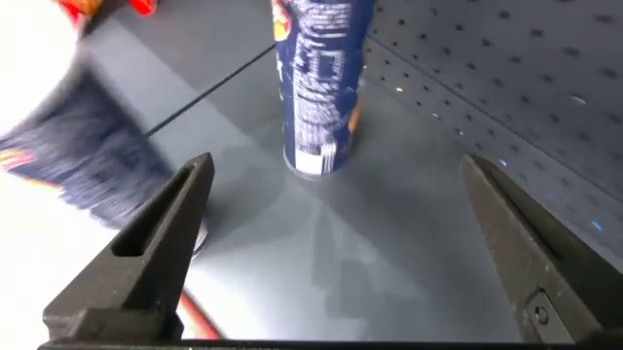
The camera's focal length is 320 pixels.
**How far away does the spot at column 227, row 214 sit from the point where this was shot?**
It's 31 centimetres away.

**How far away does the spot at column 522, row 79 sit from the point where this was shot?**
It's 26 centimetres away.

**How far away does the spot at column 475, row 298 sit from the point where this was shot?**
It's 28 centimetres away.

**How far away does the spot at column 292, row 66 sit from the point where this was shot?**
It's 19 centimetres away.

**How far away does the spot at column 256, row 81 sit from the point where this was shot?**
It's 38 centimetres away.

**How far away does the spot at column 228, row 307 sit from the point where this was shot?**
It's 27 centimetres away.

